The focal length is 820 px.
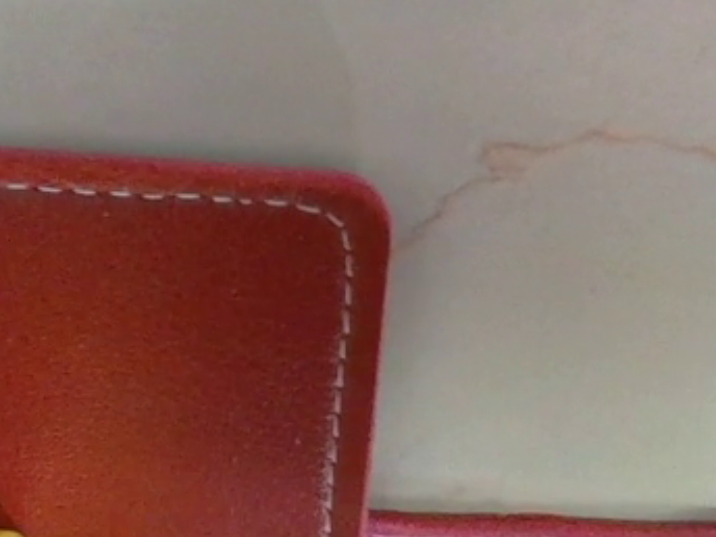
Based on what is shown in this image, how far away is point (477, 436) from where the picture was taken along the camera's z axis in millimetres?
88

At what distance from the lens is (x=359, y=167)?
75 millimetres

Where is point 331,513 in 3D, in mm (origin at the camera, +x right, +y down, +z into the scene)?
(-3, 27, 90)

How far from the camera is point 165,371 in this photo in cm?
8.2

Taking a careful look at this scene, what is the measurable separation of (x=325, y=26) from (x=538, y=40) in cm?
1.8

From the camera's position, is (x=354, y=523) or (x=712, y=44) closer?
(x=712, y=44)

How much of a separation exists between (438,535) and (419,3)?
0.058m

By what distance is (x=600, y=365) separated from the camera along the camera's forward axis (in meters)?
0.084

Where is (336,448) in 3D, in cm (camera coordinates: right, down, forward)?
(-0.2, 1.9, 8.7)

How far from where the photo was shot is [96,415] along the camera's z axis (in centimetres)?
8.4

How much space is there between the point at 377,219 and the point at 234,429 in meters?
0.027

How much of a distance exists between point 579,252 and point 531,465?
0.084 feet

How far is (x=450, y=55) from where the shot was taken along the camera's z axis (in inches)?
2.79

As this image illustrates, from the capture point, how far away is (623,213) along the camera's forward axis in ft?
0.253

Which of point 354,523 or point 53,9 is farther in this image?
point 354,523

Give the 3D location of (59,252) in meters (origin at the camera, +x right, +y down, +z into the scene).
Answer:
(-0.028, -0.001, 0.077)

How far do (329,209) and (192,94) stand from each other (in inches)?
0.63

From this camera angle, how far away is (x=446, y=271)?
79 mm

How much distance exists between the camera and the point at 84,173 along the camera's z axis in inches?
2.92

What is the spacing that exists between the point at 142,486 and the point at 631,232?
57mm
